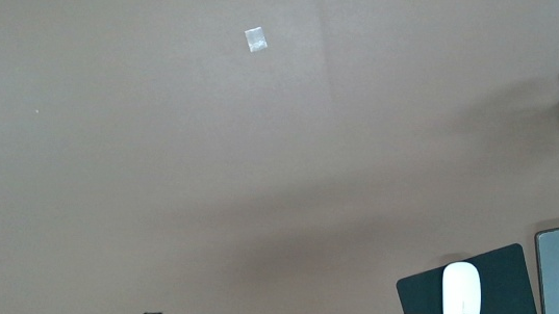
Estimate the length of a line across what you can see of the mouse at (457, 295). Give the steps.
Actual span ≈ 5.8 cm
Endpoints: (442, 295), (480, 295)
Apparent span = 480 - 442 = 38 px
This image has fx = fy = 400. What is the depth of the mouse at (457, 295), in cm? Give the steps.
Depth = focal length · actual span / apparent span = 400 · 5.8 / 38 = 61.1 cm
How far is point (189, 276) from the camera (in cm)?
62.3
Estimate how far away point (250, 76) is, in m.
0.57
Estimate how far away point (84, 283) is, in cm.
62.0
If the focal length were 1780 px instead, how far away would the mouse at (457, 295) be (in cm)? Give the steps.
Depth = focal length · actual span / apparent span = 1780 · 5.8 / 38 = 271.7 cm
